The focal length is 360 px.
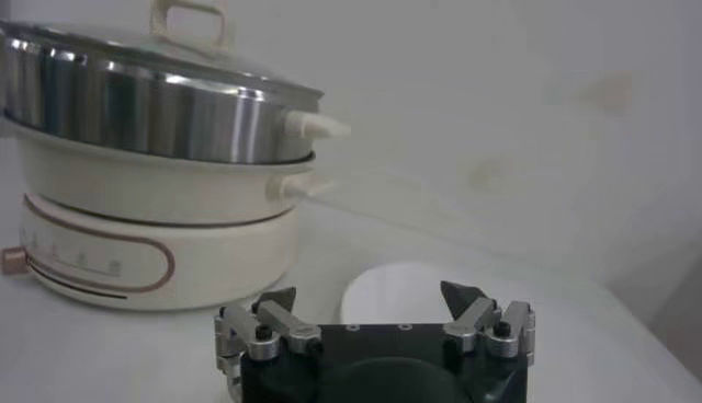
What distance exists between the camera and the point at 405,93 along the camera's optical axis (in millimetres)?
687

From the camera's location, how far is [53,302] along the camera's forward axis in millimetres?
320

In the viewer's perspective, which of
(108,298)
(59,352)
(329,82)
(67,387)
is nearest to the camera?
(67,387)

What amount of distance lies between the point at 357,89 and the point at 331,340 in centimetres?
62.2

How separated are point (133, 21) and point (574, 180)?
958 millimetres

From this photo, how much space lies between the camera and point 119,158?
26.3 cm

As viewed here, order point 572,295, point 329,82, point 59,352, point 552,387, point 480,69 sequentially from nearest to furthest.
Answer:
1. point 59,352
2. point 552,387
3. point 572,295
4. point 480,69
5. point 329,82

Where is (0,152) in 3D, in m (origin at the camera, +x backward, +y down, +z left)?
(-0.657, -0.102, 0.647)

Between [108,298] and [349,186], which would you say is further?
[349,186]

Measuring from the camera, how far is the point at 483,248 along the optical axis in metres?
0.70

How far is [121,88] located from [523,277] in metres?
0.61

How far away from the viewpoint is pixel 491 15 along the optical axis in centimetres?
62.6

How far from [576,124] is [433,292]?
419mm

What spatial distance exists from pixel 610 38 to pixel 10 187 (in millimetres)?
966

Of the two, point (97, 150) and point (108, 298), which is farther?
point (108, 298)

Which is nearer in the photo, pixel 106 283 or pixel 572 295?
pixel 106 283

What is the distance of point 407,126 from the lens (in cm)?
69.7

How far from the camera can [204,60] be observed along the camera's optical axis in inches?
11.32

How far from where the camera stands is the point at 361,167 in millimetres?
734

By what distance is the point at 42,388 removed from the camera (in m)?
0.24

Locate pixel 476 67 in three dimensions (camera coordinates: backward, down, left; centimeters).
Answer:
(-64.8, -25.4, -22.1)

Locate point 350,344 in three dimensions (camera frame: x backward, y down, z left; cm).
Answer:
(-15.2, 5.8, 0.1)

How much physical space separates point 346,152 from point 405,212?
171 millimetres
